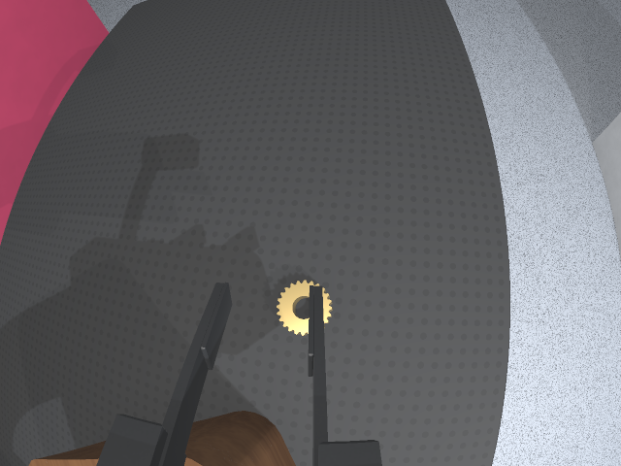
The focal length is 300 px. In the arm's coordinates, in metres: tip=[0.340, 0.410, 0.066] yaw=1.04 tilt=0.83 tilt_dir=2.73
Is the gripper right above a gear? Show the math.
Gear: at (291, 303)
Spot straight below the gripper: (299, 310)
Gap right in the picture ≈ -0.003 m
Gap up in the picture ≈ 0.003 m
Picture right, in the arm's axes = (cos(yaw), sin(yaw)) = (cos(1.04), sin(1.04)) = (0.506, 0.862)
Picture up, in the arm's axes = (-sin(yaw), cos(yaw)) = (-0.862, 0.506)
Move = gap right · picture right + gap up · picture up = -0.003 · (0.506, 0.862) + 0.003 · (-0.862, 0.506) = (-0.004, -0.001) m
Goal = tip + move = (0.340, 0.410) + (-0.004, -0.001) = (0.336, 0.409) m
Length of the move = √((-0.004)² + (-0.001)²) = 0.004 m
Lined up (within 0.02 m)? 0.004 < 0.02, so yes
